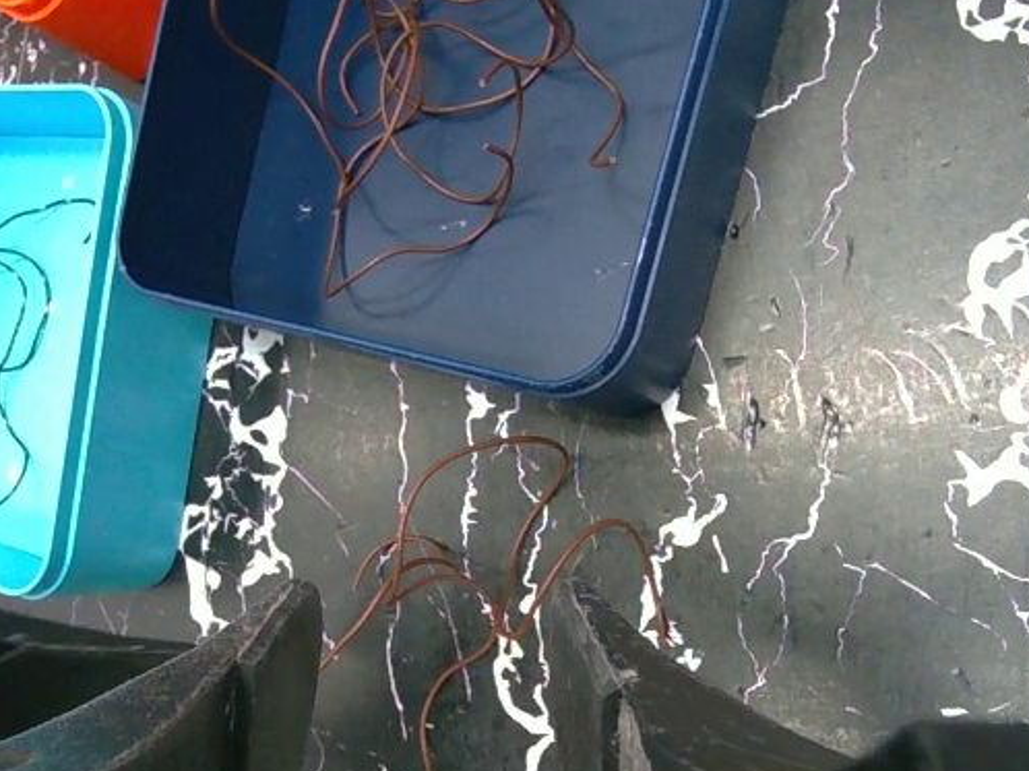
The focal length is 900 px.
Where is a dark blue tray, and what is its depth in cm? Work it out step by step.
Pixel: (571, 280)
Opposite edges: (148, 66), (732, 210)
Size in the image = √((732 - 148)² + (210 - 66)²) = 601 px
Physical size ≈ 19.3 cm
Depth = focal length × physical size / size in the image = 900 × 19.3 / 601 = 28.9 cm
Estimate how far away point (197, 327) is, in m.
0.347
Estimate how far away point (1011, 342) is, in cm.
23.3
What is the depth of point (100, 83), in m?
0.386
